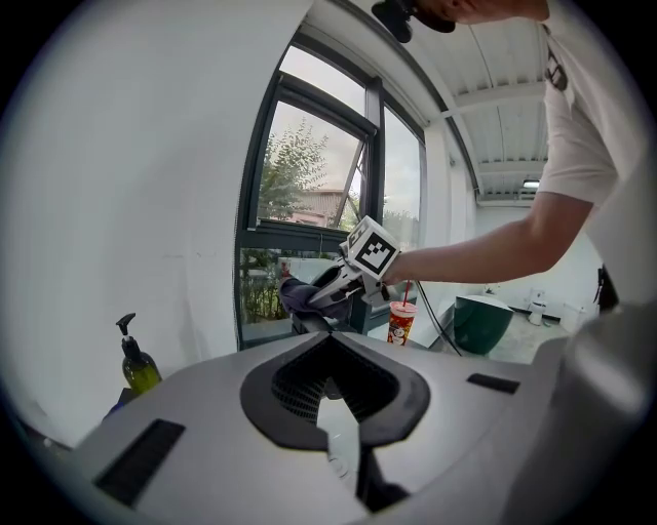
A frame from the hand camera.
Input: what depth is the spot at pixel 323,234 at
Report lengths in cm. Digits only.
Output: 75.2
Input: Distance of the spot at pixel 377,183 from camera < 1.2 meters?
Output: Yes.
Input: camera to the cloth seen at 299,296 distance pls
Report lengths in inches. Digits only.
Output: 11.2
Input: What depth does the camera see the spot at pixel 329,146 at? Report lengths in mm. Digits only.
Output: 802
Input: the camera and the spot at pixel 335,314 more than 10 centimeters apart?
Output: Yes.
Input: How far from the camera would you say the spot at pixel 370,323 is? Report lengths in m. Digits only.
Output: 1.179
